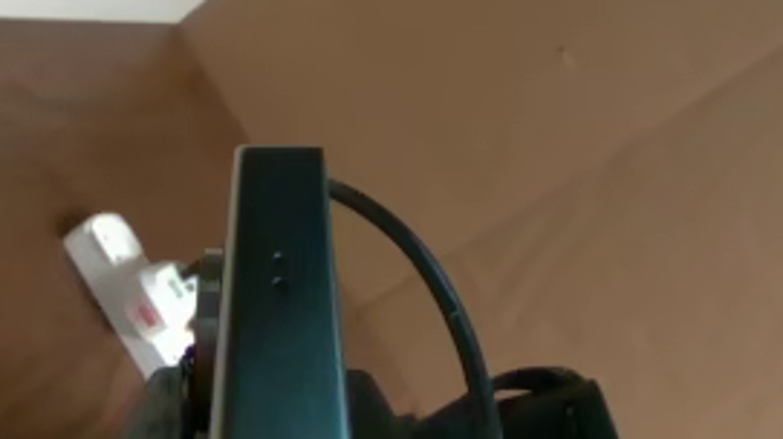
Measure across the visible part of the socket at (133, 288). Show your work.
True size ≈ 6.8 cm
Edges: (101, 308), (175, 263)
Apparent size = sqrt((175 - 101)^2 + (308 - 263)^2) = 87 px
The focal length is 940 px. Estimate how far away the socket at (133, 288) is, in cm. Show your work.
Distance from the camera = focal length * true size / apparent size = 940 * 6.8 / 87 = 73.5 cm
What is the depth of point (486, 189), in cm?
103.7
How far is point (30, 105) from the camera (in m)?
0.81
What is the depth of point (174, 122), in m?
1.02
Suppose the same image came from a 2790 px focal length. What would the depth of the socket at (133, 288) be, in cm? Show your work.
Distance from the camera = focal length * true size / apparent size = 2790 * 6.8 / 87 = 218.1 cm
